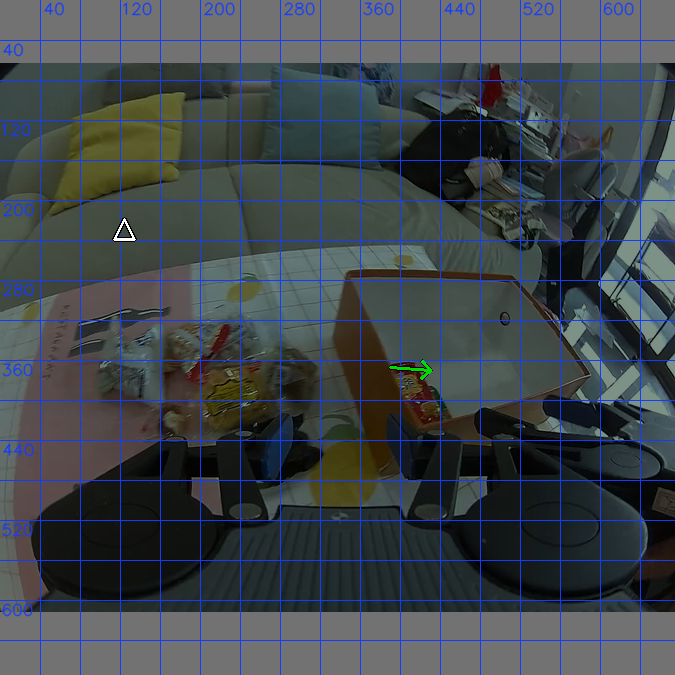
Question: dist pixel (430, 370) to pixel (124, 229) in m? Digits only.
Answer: 0.719

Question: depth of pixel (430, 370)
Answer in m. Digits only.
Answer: 0.446

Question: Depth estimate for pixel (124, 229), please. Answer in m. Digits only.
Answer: 0.575

